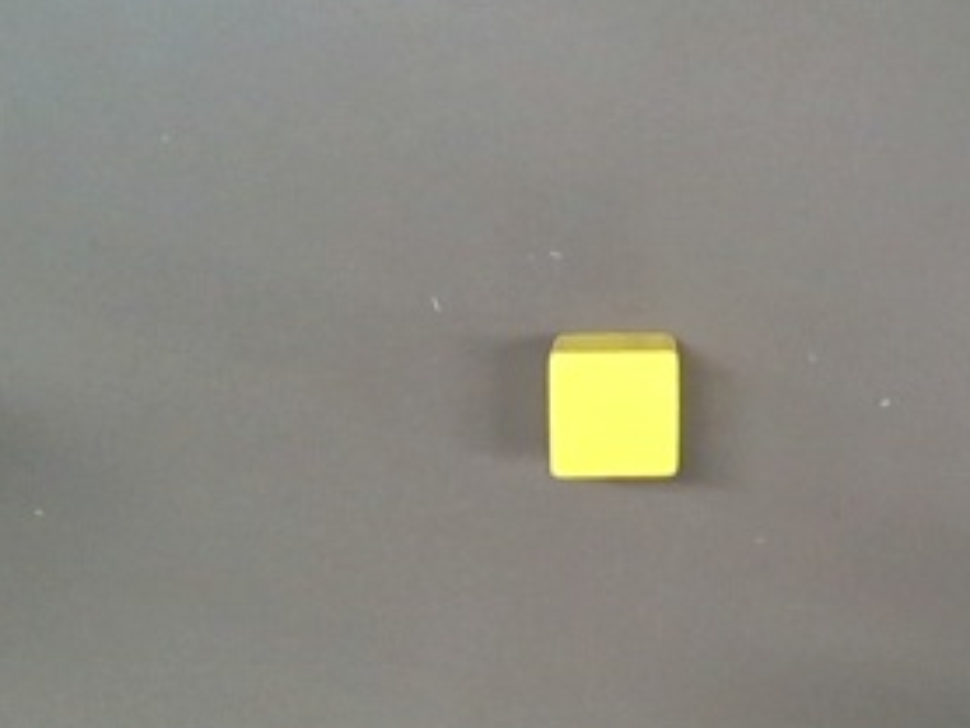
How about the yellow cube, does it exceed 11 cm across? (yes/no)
No
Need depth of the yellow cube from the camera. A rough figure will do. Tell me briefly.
52 cm.
